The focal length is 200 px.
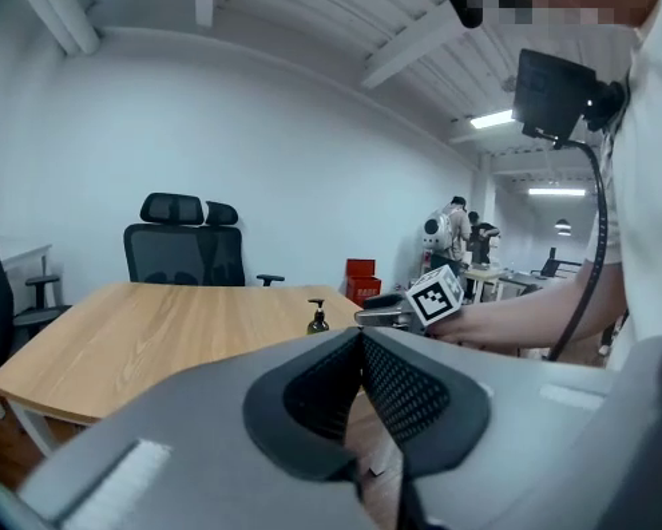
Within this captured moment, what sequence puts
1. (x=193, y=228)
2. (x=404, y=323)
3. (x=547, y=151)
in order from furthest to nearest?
(x=547, y=151) > (x=193, y=228) > (x=404, y=323)

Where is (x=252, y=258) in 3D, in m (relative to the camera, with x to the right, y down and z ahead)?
(-0.591, -0.036, 1.511)

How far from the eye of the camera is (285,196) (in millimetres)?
1457

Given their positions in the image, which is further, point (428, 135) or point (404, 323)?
point (428, 135)

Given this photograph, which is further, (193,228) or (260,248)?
(260,248)

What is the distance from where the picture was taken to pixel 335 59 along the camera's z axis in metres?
1.160

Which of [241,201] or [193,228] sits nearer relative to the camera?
[193,228]

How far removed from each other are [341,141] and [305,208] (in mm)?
638

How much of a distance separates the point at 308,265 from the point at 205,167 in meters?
1.044

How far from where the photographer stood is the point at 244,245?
146.2cm

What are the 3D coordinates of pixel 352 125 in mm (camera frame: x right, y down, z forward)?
(146, -1180, 1457)

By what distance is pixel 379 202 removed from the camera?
5.794 feet

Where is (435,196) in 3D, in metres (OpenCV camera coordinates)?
(1.207, -0.793, 2.051)

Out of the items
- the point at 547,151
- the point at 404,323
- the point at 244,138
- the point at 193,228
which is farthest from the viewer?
the point at 547,151

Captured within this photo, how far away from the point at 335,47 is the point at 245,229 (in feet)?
5.408

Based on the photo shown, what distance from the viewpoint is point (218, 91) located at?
1.043 meters

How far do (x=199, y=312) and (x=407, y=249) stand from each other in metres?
1.896

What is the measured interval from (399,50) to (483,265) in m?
2.264

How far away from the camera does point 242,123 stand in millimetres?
1185

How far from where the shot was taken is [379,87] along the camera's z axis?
4.513 feet

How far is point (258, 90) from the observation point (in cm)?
113.2

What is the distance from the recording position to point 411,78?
1.258 meters

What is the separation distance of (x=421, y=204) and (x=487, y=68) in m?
1.465
